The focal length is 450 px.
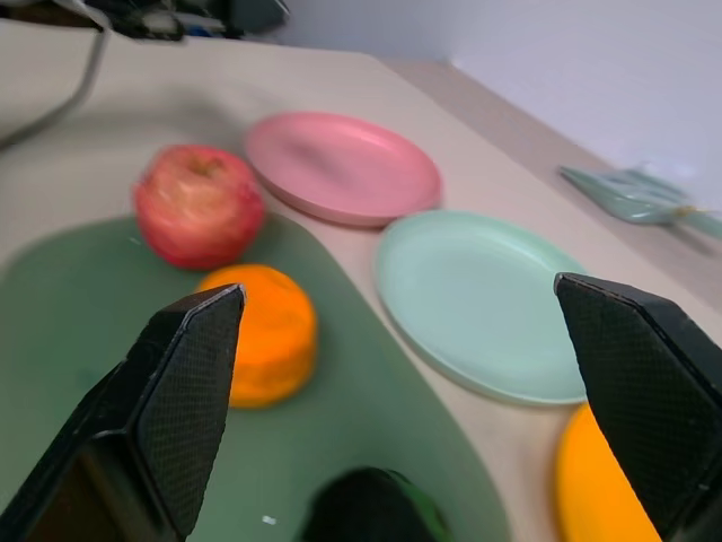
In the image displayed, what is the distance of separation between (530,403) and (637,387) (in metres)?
0.22

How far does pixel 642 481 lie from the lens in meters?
0.07

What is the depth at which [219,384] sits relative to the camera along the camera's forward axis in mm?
85

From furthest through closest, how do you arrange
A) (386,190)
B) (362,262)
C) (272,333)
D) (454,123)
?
(454,123) > (386,190) > (362,262) > (272,333)

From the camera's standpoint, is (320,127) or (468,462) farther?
(320,127)

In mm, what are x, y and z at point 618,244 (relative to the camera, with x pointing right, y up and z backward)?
(293, 29, -492)

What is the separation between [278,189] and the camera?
0.38m

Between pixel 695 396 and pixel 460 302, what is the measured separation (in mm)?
289

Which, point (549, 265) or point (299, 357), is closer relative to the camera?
point (299, 357)

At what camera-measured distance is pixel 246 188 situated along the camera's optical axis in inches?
11.09

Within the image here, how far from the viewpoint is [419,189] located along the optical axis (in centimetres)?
45.2

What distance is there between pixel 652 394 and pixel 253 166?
37.8 centimetres

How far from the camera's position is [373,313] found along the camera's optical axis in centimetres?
31.4

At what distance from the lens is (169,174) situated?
26.0 centimetres

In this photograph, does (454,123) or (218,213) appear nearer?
(218,213)

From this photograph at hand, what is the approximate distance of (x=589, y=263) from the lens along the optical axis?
0.45 metres

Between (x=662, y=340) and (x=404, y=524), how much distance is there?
0.416 feet

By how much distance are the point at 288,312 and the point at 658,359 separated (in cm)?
18.0

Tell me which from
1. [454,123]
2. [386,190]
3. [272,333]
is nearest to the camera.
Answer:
[272,333]

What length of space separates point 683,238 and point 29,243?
0.67 meters

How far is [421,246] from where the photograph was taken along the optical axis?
0.38 metres

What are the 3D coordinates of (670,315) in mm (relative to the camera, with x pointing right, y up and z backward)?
(52, -7, -72)

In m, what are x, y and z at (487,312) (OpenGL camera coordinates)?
(0.103, -0.032, -0.346)
